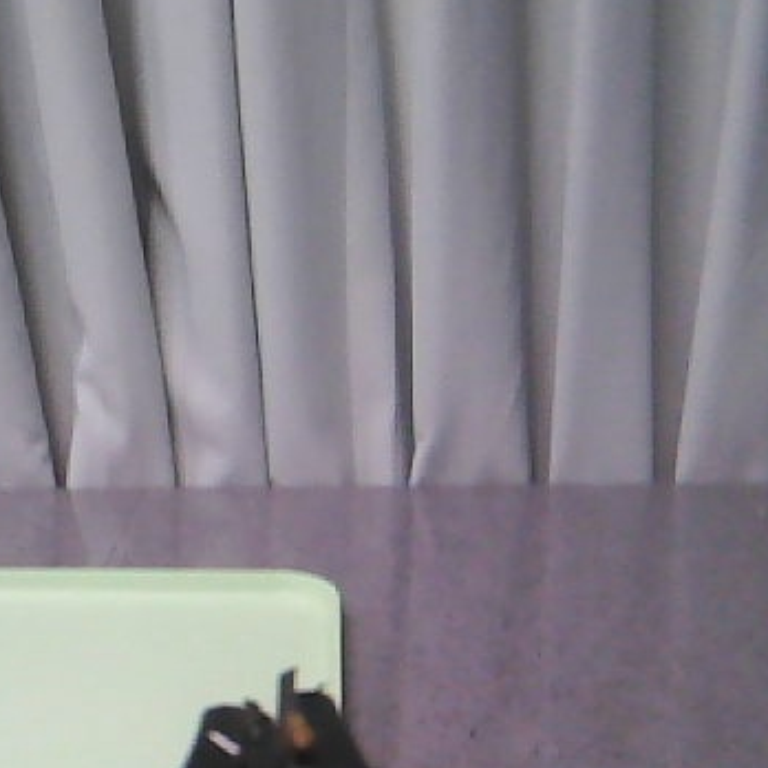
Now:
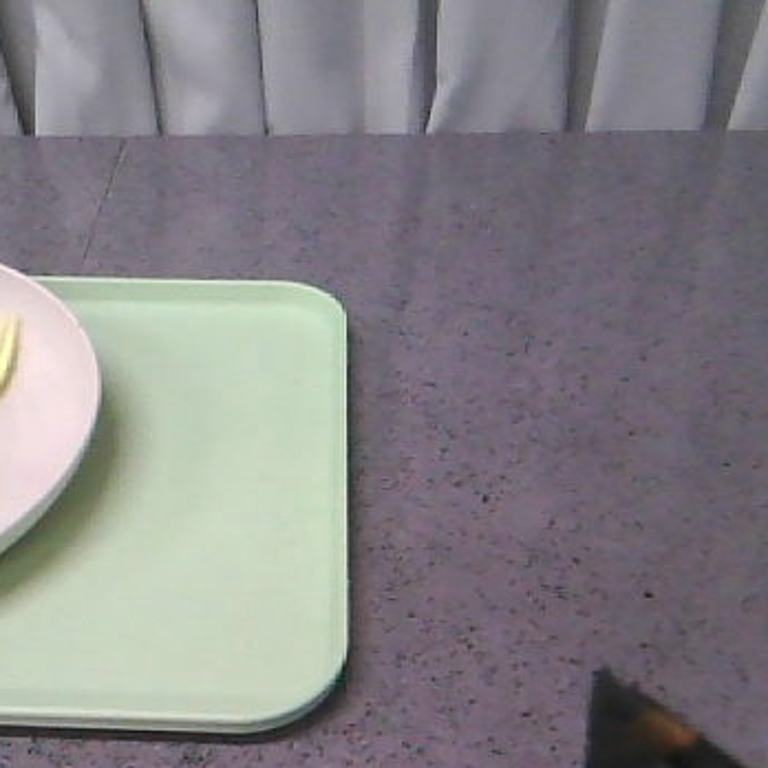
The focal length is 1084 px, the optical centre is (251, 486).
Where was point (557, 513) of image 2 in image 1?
[542, 741]
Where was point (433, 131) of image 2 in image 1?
[415, 483]
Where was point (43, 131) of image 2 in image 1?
[74, 484]
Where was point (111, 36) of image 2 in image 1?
[138, 406]
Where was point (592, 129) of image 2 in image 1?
[555, 481]
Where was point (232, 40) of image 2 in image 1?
[240, 409]
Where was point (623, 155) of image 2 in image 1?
[584, 498]
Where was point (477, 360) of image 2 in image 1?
[462, 633]
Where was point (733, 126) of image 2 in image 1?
[680, 479]
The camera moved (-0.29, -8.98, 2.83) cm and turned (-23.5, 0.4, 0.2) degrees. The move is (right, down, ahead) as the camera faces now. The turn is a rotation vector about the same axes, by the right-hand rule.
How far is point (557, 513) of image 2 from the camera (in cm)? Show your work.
Match in image 1: (542, 741)
Lens distortion: small
Corrected for the turn = (542, 741) rotated by (23.5, -0.4, -0.2) degrees = (531, 289)
Shift in y = 289 - 513 = -224 px
Pixels from centre = 289 - 486 = -197 px
Depth = (focal length * move down - pixels from centre * move ahead) / shift = (1084 * (-8.98) - (-197) * 2.83) / (-224) = (-9734.32 - (-557.51)) / (-224) = -9176.81 / (-224) = 41.0 cm
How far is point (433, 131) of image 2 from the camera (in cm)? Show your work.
Match in image 1: (415, 483)
Lens distortion: small
Corrected for the turn = (415, 483) rotated by (23.5, -0.4, -0.2) degrees = (421, 11)
Shift in y = 11 - 131 = -120 px
Pixels from centre = 11 - 486 = -475 px
Depth = (focal length * move down - pixels from centre * move ahead) / shift = (1084 * (-8.98) - (-475) * 2.83) / (-120) = (-9734.32 - (-1344.25)) / (-120) = -8390.07 / (-120) = 69.9 cm
